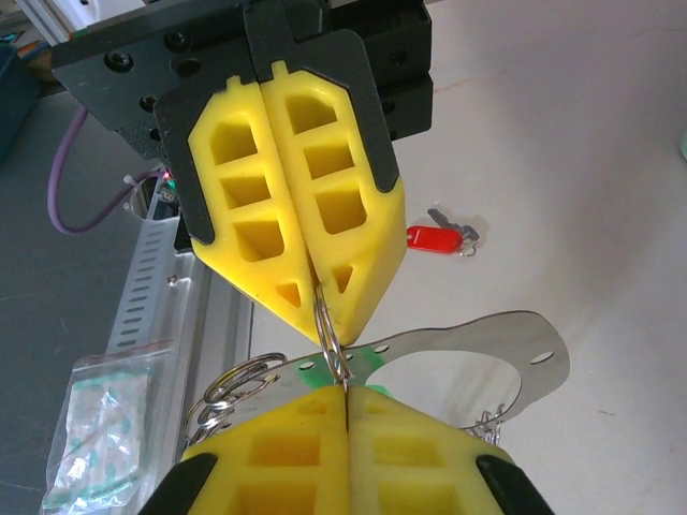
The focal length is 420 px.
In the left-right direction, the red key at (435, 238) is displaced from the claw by 7.1cm to the right.
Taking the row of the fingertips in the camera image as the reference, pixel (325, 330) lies above it.
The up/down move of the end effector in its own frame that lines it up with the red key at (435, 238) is 6.6cm down.
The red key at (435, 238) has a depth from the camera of 33.8cm.
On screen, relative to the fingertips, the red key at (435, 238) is higher.
